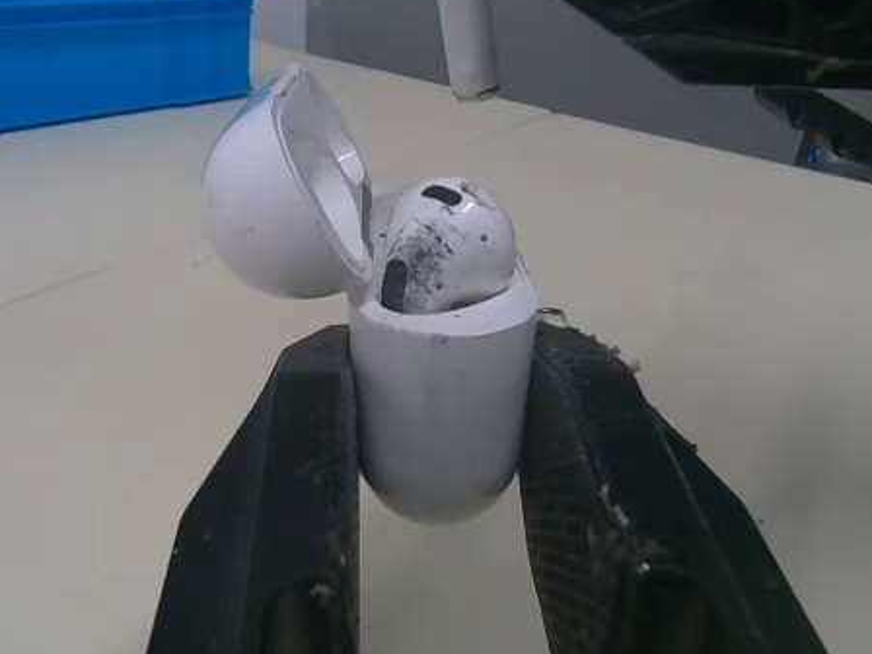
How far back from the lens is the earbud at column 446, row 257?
The camera sees the earbud at column 446, row 257 at a depth of 75 mm.
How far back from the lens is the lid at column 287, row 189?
The camera sees the lid at column 287, row 189 at a depth of 72 mm.
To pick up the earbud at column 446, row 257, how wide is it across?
From the image, the width of the earbud at column 446, row 257 is estimated at 13 mm.
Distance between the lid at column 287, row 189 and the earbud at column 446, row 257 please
The direct distance between the lid at column 287, row 189 and the earbud at column 446, row 257 works out to 17 mm.
